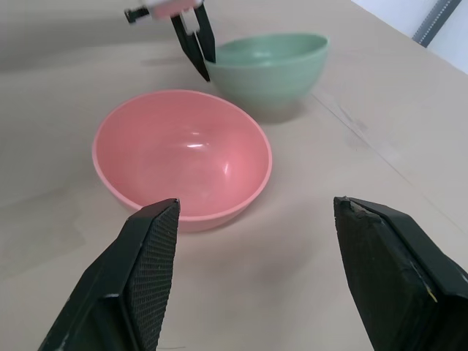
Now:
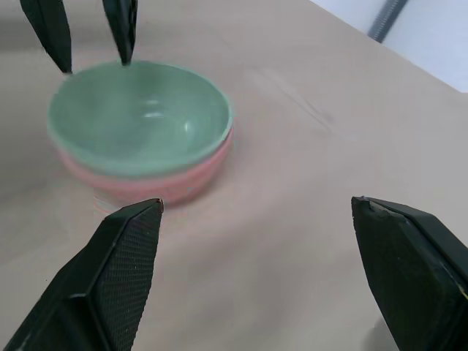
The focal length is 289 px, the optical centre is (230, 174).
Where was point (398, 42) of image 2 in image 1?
[445, 46]
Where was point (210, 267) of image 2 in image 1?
[230, 282]
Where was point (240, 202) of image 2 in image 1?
[264, 214]
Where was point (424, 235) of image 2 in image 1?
on the gripper
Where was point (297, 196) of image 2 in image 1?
[326, 212]
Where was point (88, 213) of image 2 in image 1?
[110, 216]
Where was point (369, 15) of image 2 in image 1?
[415, 17]
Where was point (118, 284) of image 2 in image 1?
on the gripper
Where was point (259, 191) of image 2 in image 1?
[285, 204]
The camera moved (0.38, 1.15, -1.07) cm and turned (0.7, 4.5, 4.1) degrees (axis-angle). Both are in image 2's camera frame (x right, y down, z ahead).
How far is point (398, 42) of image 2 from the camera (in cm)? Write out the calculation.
Same point in image 1: (445, 46)
Lens distortion: small
With the camera's turn undone = (445, 46) rotated by (-0.7, -4.5, -4.1) degrees = (402, 43)
Shift in x = 402 - 398 = 4 px, too small to triangulate
Estimated depth ~ 77.8 cm
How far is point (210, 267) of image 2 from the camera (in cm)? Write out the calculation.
Same point in image 1: (230, 282)
Lens distortion: small
With the camera's turn undone = (230, 282) rotated by (-0.7, -4.5, -4.1) degrees = (215, 287)
Shift in y = 287 - 267 = 20 px
Pixels from centre = 287 - 174 = 113 px
Depth = (focal length * move down - pixels from centre * move ahead) / shift = (289 * 1.15 - 113 * (-1.07)) / 20 = (332.35 - (-120.91)) / 20 = 453.26 / 20 = 22.7 cm
